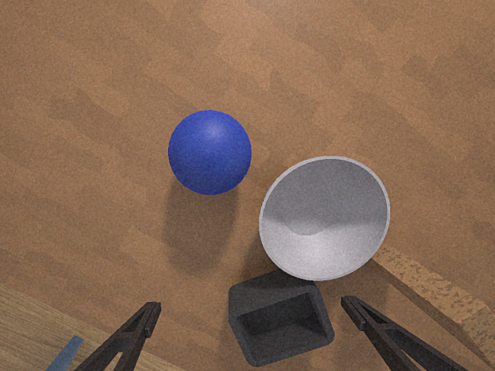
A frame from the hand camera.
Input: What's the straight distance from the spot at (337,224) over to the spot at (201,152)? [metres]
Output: 0.131 m
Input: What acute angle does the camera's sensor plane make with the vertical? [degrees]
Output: 79 degrees
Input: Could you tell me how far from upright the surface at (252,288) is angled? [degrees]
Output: 0 degrees
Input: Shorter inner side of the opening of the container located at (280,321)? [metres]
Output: 0.048 m
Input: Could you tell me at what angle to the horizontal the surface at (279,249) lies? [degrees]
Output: 57 degrees
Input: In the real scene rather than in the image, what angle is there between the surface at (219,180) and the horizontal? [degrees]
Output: 37 degrees
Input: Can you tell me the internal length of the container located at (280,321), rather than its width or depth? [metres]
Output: 0.065 m
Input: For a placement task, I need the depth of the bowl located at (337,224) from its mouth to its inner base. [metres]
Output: 0.031 m
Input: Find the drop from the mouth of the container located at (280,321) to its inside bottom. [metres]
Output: 0.027 m
